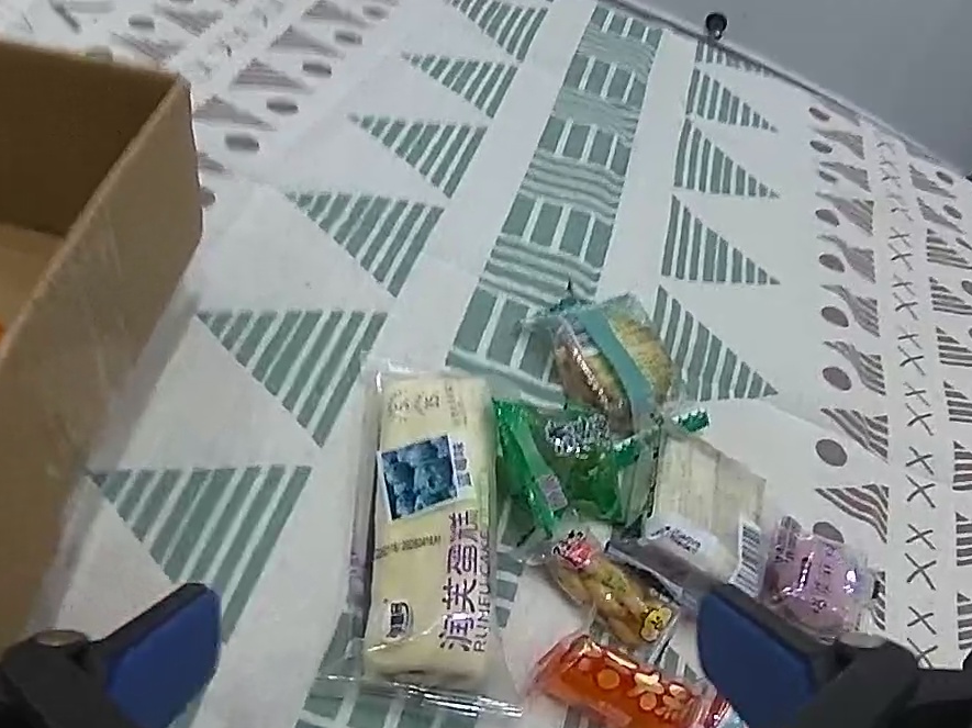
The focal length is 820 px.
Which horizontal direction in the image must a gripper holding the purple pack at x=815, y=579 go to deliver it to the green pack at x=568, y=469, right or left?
Left.

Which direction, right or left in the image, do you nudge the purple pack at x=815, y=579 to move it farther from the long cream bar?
Right.

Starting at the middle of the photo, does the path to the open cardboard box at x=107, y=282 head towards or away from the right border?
Away from.

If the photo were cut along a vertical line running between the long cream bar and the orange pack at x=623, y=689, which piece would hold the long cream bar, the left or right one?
Left.

